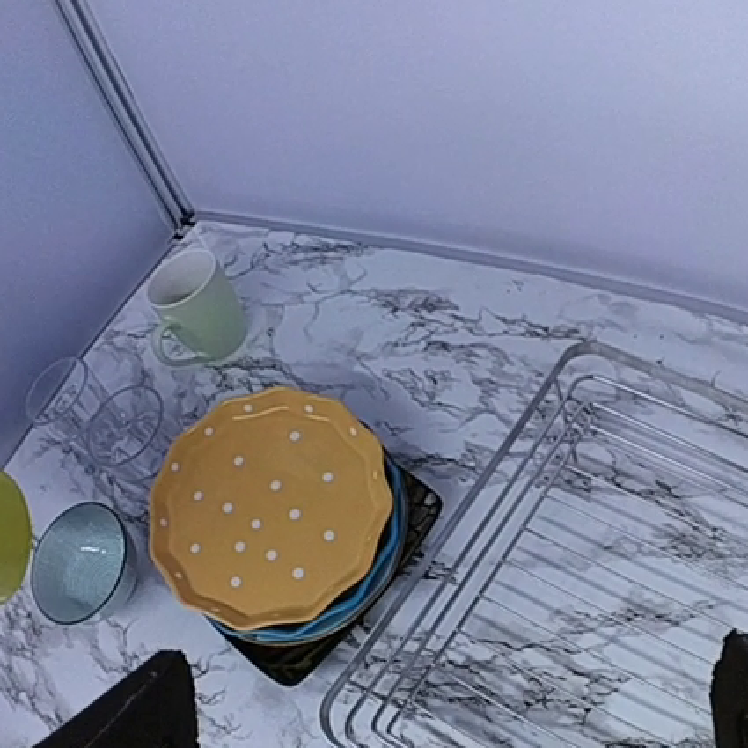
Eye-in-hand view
How far left or right should I steer the arm to line up with the blue plate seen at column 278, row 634?
left: 4.6 inches

Find the depth of the blue plate.
15.2 inches

